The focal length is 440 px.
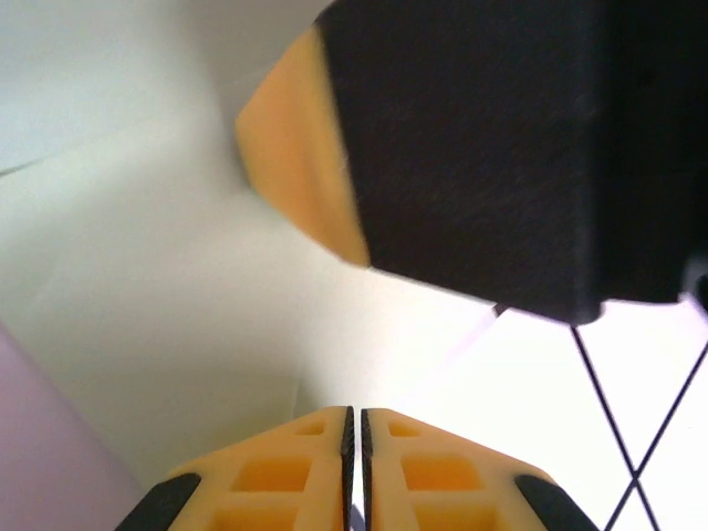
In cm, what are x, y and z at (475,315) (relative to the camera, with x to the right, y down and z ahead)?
(3.7, 1.4, 13.0)

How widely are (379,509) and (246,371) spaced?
4.6cm

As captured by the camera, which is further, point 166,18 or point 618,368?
point 618,368

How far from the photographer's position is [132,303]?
0.268 ft

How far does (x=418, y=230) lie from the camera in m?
0.063

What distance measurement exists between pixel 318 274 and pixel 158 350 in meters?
0.038

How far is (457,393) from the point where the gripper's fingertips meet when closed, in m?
0.042

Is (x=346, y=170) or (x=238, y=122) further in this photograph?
(x=238, y=122)

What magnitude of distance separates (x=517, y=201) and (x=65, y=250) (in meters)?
0.075

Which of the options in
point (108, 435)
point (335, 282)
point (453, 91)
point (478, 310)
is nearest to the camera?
point (453, 91)

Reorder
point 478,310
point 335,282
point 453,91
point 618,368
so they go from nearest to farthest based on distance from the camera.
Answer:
point 453,91
point 335,282
point 478,310
point 618,368

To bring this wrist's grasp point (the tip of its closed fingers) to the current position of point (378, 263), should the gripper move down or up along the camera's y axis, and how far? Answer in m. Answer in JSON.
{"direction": "up", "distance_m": 0.035}

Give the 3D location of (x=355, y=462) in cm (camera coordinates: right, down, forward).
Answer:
(0.1, 4.6, 10.4)

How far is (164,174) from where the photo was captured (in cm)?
8.6

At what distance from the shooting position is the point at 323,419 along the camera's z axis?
8.3 cm

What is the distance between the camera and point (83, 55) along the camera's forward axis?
0.080m

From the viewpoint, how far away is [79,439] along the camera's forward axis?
0.076 m

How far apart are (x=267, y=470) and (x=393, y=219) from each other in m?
0.045

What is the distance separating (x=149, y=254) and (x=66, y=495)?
0.044 meters

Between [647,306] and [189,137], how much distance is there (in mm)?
191

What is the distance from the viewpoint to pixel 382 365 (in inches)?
4.38

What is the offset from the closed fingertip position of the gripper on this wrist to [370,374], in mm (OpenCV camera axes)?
(3, -8, 15)

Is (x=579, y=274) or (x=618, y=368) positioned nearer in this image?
(x=579, y=274)

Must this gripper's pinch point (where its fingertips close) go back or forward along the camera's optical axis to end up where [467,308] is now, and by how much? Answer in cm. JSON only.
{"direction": "forward", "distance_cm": 3.4}

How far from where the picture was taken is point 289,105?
0.211 feet

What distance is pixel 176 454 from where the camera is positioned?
3.33 inches

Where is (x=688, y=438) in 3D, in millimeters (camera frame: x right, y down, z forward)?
(154, 78, 198)
